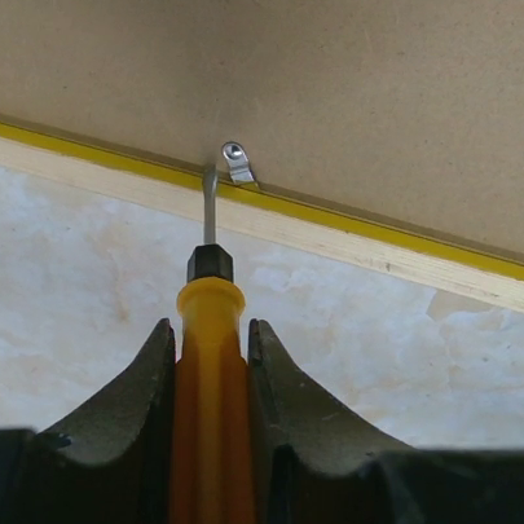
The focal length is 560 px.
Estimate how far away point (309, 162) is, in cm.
19.2
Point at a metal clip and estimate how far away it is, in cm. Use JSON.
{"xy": [234, 163], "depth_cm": 20.1}
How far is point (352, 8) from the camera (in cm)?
15.3
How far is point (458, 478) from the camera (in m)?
0.034
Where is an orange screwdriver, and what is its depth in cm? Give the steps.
Position in the image: (211, 295)
Edge pixels: (176, 375), (247, 375)
Span in the image = 247 - 176 = 71 px
Physical span ≈ 1.5 cm
Depth = focal length × physical span / span in the image = 560 × 1.5 / 71 = 11.8 cm
